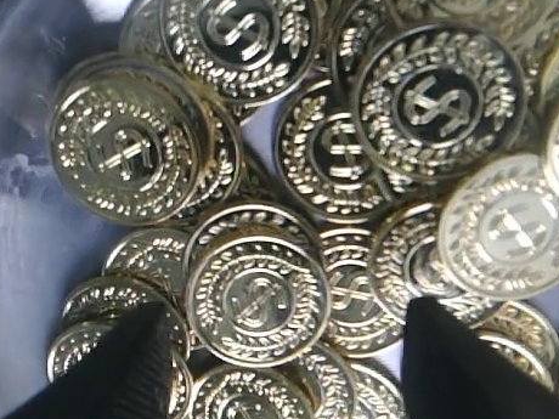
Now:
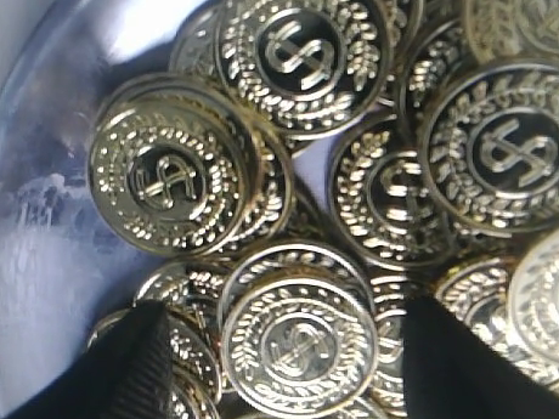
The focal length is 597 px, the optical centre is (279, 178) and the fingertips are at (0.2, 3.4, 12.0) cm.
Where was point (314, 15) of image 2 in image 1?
out of view
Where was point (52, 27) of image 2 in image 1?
[6, 14]
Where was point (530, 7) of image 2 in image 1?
out of view
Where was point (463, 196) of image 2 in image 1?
[393, 149]
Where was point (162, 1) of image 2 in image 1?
out of view
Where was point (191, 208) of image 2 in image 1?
[148, 177]
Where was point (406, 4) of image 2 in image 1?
out of view
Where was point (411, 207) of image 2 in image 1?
[350, 163]
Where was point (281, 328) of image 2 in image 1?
[240, 283]
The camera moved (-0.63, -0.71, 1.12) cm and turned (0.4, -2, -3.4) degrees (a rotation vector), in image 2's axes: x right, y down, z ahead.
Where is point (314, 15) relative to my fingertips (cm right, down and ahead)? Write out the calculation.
Match in image 1: out of view, so can't triangulate
Depth ≈ 10.9 cm
Right of the camera = (x - centre x) · depth / focal length = (314 - 279) · 10.9 / 597 = 0.6 cm
Down from the camera = (y - centre y) · depth / focal length = (15 - 178) · 10.9 / 597 = -3.0 cm
From the fingertips = (right, down, depth) - fingertips = (0.6, -3.0, 10.9) - (0.2, 3.4, 12.0) = (0.4, -6.4, -1.1) cm
Would closing now pinch that exact spot? no
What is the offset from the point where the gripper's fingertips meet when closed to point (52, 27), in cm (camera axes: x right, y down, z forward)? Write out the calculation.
Match in image 1: (6, 14)
Lens distortion: small
Corrected for the turn = (6, 14) rotated by (-0.4, 2, 3.4) degrees = (41, 6)
Shift in y = 6 - 27 = -21 px
Pixels from centre = 6 - 178 = -172 px
Depth = (focal length · move down - pixels from centre · move ahead) / shift = (597 · (-0.71) - (-172) · 1.12) / (-21) = (-423.87 - (-192.64)) / (-21) = -231.23 / (-21) = 11.0 cm
Right of the camera = (x - centre x) · depth / focal length = (52 - 279) · 11.0 / 597 = -4.2 cm
Down from the camera = (y - centre y) · depth / focal length = (27 - 178) · 11.0 / 597 = -2.8 cm
From the fingertips = (right, down, depth) - fingertips = (-4.2, -2.8, 11.0) - (0.2, 3.4, 12.0) = (-4.4, -6.2, -1.0) cm
Would closing now pinch that exact spot? no
